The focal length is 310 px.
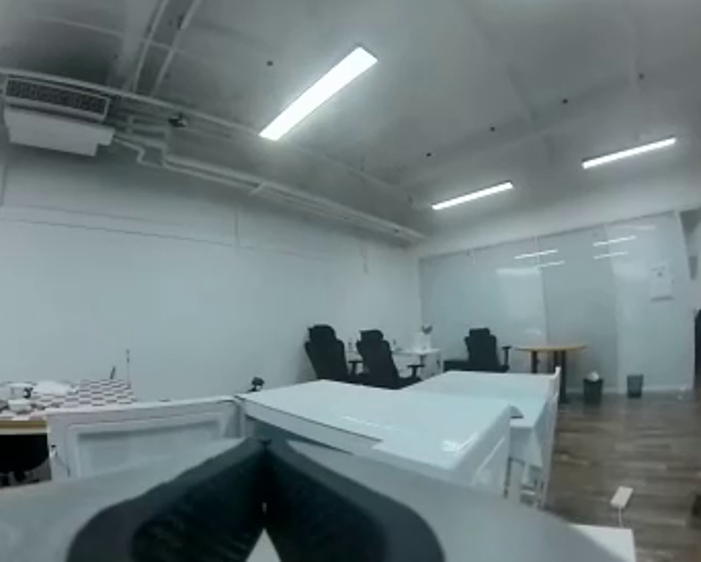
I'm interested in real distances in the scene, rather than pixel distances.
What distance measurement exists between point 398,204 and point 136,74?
548.1 centimetres

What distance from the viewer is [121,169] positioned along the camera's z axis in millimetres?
2778

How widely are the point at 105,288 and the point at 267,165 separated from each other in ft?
9.145

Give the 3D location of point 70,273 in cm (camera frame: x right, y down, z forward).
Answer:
(-276.5, -8.7, 228.8)

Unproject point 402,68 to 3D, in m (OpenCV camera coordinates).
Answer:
(0.699, -2.387, 3.232)

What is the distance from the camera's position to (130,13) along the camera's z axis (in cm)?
153.2

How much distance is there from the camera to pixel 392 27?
2622 mm

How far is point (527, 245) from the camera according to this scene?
5.467 m

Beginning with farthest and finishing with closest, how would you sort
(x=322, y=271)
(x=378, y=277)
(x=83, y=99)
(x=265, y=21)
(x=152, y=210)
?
(x=378, y=277) → (x=322, y=271) → (x=152, y=210) → (x=265, y=21) → (x=83, y=99)

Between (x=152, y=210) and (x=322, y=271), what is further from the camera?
(x=322, y=271)

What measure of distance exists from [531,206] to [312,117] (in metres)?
4.089

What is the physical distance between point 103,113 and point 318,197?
2814 mm

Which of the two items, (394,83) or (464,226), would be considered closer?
(394,83)

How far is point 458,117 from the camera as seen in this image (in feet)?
14.025

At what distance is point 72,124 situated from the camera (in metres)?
1.856

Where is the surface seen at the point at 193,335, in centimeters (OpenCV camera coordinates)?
(-180.9, 64.9, 326.2)

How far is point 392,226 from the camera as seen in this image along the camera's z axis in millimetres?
5704

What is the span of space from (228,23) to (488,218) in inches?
211.48

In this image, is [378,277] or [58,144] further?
[378,277]

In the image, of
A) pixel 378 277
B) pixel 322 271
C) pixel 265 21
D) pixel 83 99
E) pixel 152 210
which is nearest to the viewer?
pixel 83 99

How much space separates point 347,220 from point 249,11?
3.479 meters

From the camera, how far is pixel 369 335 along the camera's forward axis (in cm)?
436.3

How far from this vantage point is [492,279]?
5.878 metres
